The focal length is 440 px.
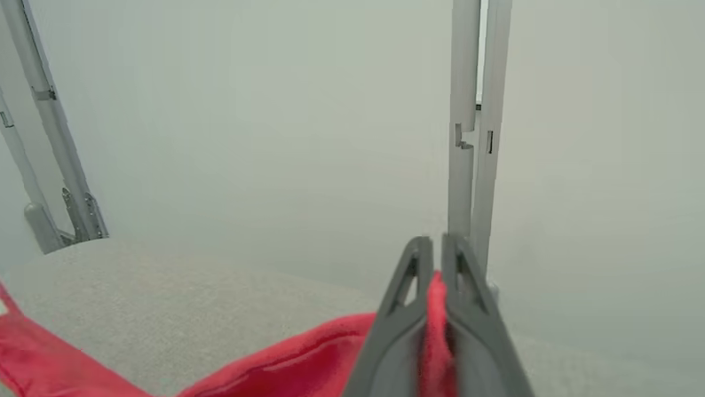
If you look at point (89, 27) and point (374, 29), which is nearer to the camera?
point (374, 29)

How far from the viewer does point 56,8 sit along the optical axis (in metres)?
1.035

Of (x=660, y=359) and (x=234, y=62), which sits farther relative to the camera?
(x=234, y=62)

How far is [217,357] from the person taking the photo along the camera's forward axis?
16.75 inches

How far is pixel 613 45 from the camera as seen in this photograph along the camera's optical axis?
50.8 centimetres

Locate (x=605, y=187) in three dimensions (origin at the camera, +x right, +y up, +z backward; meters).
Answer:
(0.355, 0.016, -0.571)

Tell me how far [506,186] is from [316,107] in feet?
1.162

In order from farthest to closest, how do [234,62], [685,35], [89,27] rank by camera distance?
[89,27], [234,62], [685,35]

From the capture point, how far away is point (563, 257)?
2.099 feet

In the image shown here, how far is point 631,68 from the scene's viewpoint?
505mm

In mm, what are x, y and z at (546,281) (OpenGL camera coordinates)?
(314, -134, -668)

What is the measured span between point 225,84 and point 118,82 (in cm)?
30.4

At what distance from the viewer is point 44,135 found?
1171 mm

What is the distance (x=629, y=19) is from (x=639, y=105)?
10.6 centimetres

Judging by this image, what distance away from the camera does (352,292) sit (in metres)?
0.536

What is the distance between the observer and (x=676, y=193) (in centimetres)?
52.4

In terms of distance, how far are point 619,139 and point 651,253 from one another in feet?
0.579

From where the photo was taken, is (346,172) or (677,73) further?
(346,172)

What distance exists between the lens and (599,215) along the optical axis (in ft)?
1.929

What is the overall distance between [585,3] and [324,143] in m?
0.469

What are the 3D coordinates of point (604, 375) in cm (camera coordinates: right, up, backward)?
(23.2, -16.4, -36.9)

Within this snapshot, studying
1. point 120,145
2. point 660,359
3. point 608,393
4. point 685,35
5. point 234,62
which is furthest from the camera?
point 120,145

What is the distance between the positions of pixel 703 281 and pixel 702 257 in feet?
0.132
